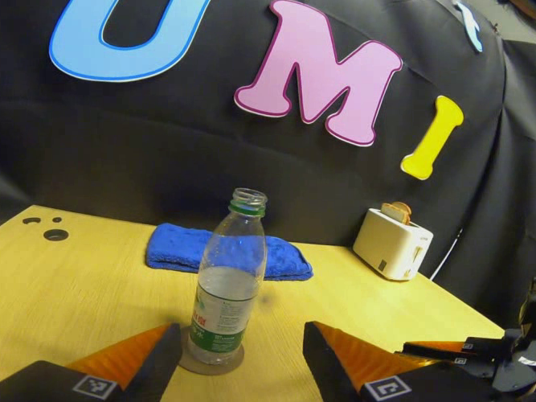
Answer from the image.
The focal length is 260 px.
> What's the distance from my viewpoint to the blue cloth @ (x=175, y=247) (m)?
0.451 m
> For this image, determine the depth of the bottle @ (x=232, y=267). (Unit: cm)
20.4 cm
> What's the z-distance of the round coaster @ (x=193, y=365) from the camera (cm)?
22.8 cm
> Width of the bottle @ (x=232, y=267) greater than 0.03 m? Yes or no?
yes
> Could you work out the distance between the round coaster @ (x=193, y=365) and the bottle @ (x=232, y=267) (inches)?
5.8 in
